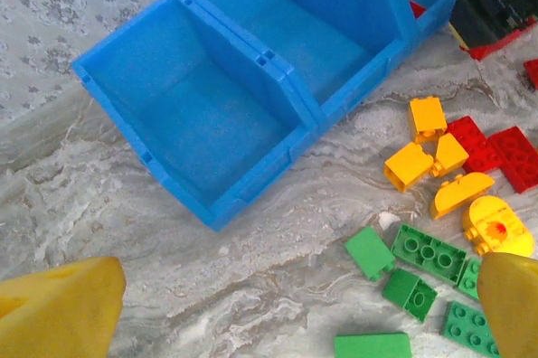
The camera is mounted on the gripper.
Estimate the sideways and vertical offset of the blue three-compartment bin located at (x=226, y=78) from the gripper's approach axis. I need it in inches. left by 3.9 inches; down by 2.3 inches
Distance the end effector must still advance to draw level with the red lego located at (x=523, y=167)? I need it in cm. 24.2 centimetres
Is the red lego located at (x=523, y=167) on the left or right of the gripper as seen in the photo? right
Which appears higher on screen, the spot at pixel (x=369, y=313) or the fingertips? the fingertips
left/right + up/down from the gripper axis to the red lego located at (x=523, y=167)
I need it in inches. right by 8.9 inches; down by 4.1 inches
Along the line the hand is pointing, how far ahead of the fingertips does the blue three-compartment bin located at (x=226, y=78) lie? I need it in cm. 40.5 centimetres
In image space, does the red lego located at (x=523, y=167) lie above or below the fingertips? above
